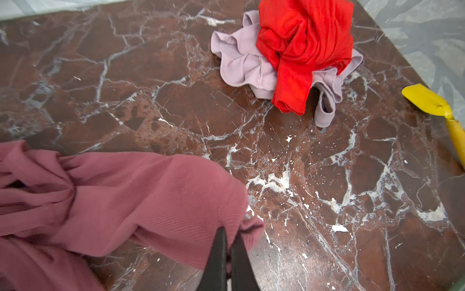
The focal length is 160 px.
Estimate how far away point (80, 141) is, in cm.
25.1
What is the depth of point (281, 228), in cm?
25.4
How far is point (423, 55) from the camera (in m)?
0.43
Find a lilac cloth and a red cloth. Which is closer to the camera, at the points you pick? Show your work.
Lilac cloth: pixel (244, 67), depth ≈ 31.1 cm
Red cloth: pixel (306, 40), depth ≈ 27.0 cm
Compare the depths: 27.0 < 31.1
Closer: red cloth
